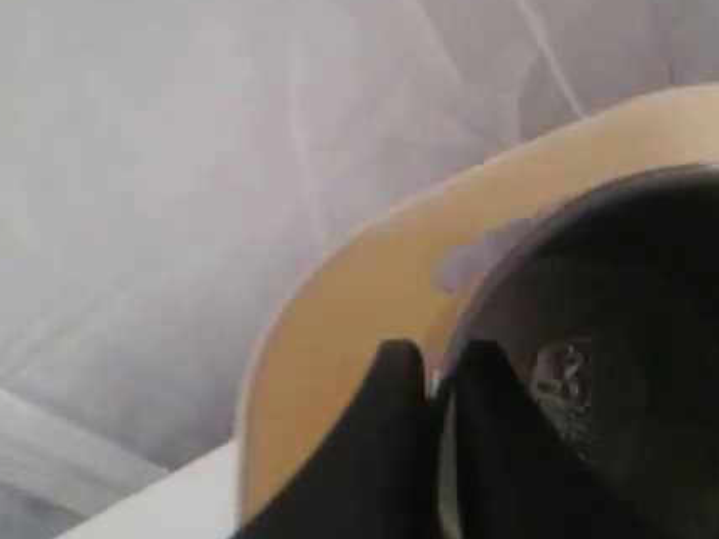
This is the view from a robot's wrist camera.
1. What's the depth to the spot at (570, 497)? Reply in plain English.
The camera is 7.8 cm from the spot at (570, 497).
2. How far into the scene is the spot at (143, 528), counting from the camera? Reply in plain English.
It's roughly 42.9 cm from the lens.
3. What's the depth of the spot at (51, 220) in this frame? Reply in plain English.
37.4 cm, roughly.
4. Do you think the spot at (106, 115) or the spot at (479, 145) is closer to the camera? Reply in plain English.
The spot at (106, 115), by the look of it.
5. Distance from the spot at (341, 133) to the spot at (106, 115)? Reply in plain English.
Best guess: 10.1 cm.
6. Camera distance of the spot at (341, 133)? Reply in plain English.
38.0 cm from the camera.
